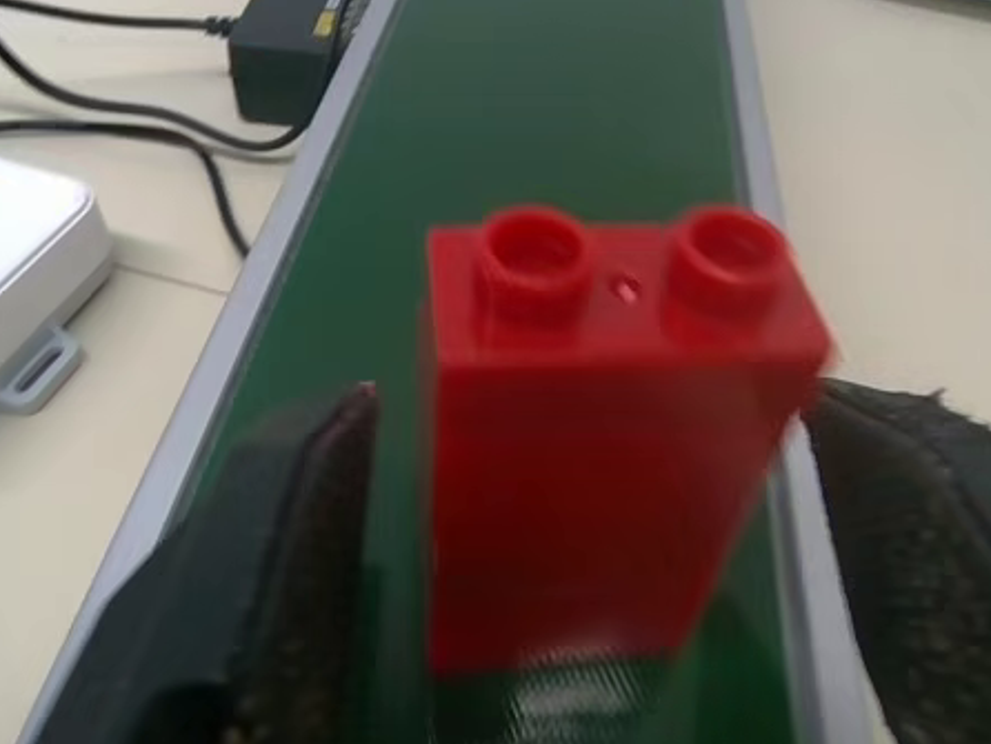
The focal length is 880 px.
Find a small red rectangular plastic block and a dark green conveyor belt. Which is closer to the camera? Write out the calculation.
Small red rectangular plastic block: pixel (609, 425), depth ~ 8.2 cm
Dark green conveyor belt: pixel (563, 36), depth ~ 22.0 cm
Depths: 8.2 < 22.0
Answer: small red rectangular plastic block
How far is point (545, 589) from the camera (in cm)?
10.1
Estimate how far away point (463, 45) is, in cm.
21.2
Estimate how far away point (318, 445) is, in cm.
8.9
